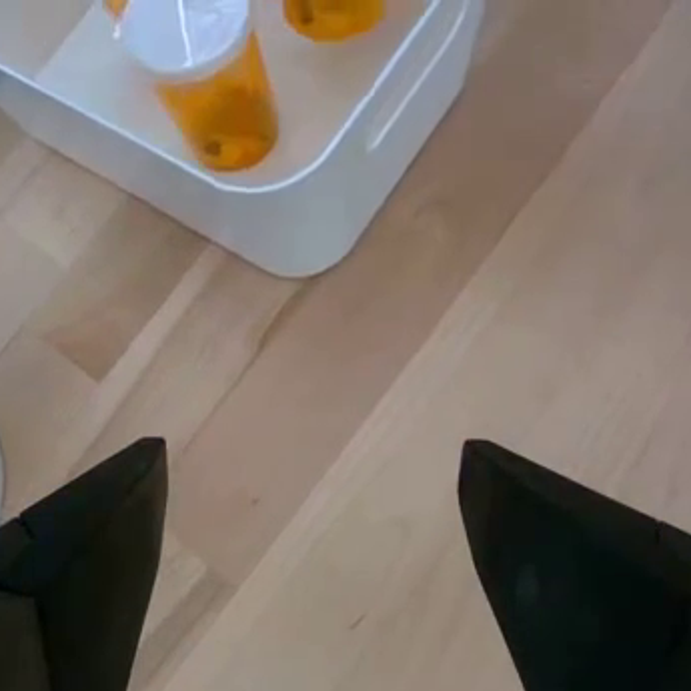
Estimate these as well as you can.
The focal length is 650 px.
Which way should you move, and how far in each direction, so you point directly at the small bottle at pixel (191, 41)? 0.031 m to the left; 0.084 m up
